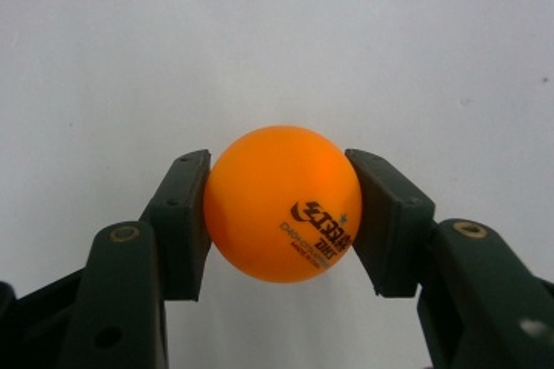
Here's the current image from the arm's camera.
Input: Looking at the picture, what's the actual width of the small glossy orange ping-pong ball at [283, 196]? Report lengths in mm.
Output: around 42 mm
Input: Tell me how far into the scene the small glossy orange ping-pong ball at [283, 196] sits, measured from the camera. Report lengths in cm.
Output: around 8.3 cm
